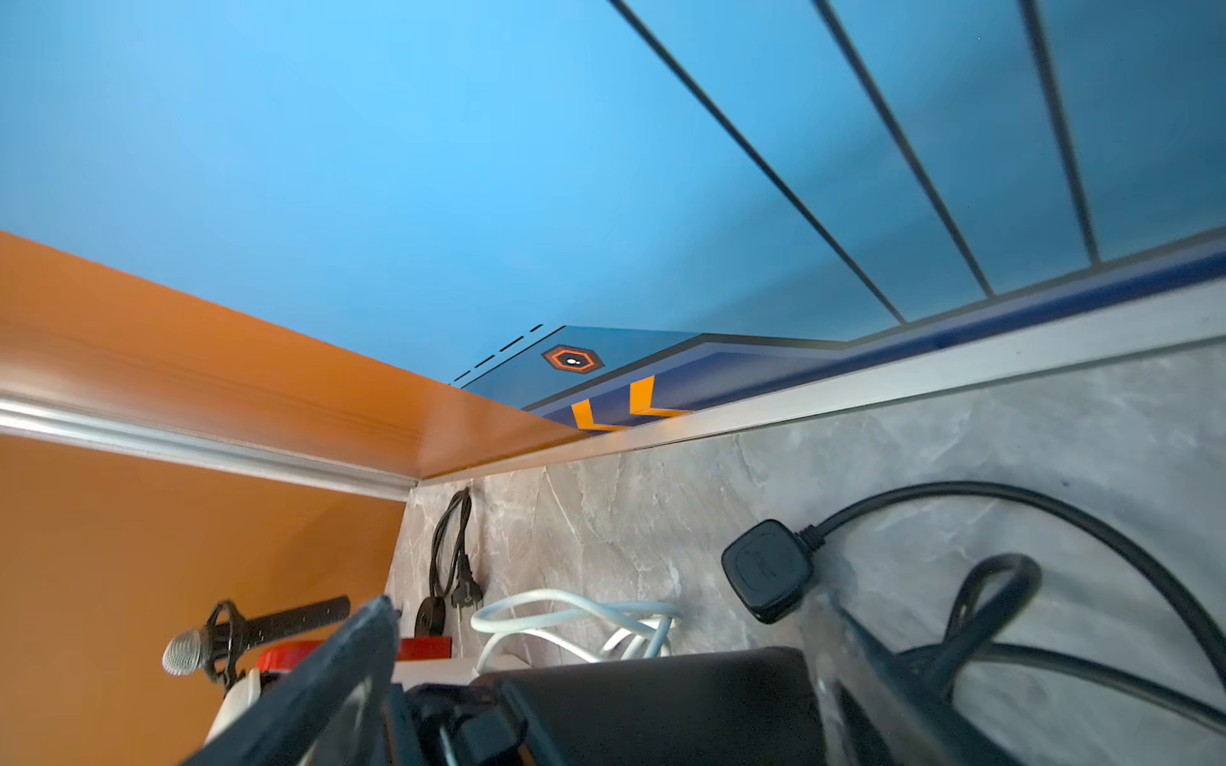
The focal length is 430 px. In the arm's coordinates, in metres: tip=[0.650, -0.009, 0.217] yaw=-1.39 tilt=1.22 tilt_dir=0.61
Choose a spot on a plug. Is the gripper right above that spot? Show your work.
Plug: pixel (767, 566)
Spot straight below the gripper: (920, 647)
Offset right in the picture ≈ -0.053 m
Offset up in the picture ≈ 0.037 m
Picture right, in the arm's axes = (cos(yaw), sin(yaw)) = (cos(-1.39), sin(-1.39)) = (0.180, -0.984)
Picture up, in the arm's axes = (-sin(yaw), cos(yaw)) = (0.984, 0.180)
Move = offset right × picture right + offset up × picture up = -0.053 × (0.180, -0.984) + 0.037 × (0.984, 0.180) = (0.027, 0.059) m
Goal = tip + move = (0.650, -0.009) + (0.027, 0.059) = (0.677, 0.050) m
Distance to move = √(0.027² + 0.059²) = 0.065 m
Lined up (within 0.02 m)? 0.065 ≥ 0.02, so no
